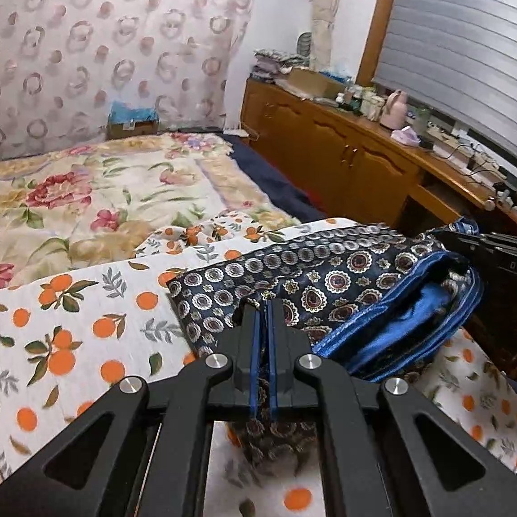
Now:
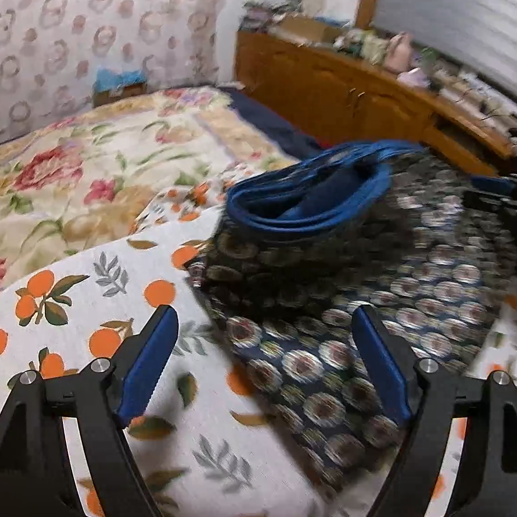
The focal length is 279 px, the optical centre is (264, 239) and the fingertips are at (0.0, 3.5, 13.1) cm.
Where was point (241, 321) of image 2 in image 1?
[197, 320]
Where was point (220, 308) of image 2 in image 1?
[186, 314]
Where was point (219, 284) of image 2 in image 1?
[188, 299]
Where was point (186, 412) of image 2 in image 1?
[152, 377]
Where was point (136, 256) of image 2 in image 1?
[134, 273]
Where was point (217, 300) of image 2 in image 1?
[185, 309]
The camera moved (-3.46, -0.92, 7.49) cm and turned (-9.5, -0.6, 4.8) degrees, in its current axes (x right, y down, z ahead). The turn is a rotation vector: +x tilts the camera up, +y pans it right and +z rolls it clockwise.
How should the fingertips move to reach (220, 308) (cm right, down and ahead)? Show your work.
Same point in image 1: (186, 314)
Lens distortion: too large to triangulate
Depth: about 14.5 cm
Right of the camera = (x - centre x) * depth / focal length = (220 - 264) * 14.5 / 279 = -2.3 cm
Down from the camera = (y - centre y) * depth / focal length = (308 - 239) * 14.5 / 279 = 3.6 cm
Offset = (right, down, depth) - fingertips = (-2.3, 3.6, 14.5) - (0.0, 3.5, 13.1) = (-2.3, 0.1, 1.4) cm
Would closing now pinch that exact spot? maybe
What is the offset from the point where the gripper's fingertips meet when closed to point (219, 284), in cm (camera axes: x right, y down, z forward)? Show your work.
Same point in image 1: (188, 299)
Lens distortion: small
With the camera's turn undone = (188, 299) rotated by (9.5, 0.6, -4.8) degrees = (196, 258)
Shift in y = 258 - 284 = -26 px
Pixels from centre = 258 - 239 = 19 px
Depth = (focal length * move down - pixels from centre * move ahead) / shift = (279 * (-0.92) - 19 * 7.49) / (-26) = (-256.68 - 142.31) / (-26) = -398.99 / (-26) = 15.3 cm
Right of the camera = (x - centre x) * depth / focal length = (219 - 264) * 15.3 / 279 = -2.5 cm
Down from the camera = (y - centre y) * depth / focal length = (284 - 239) * 15.3 / 279 = 2.5 cm
Offset = (right, down, depth) - fingertips = (-2.5, 2.5, 15.3) - (0.0, 3.5, 13.1) = (-2.5, -1.0, 2.2) cm
Would closing now pinch that exact spot? no
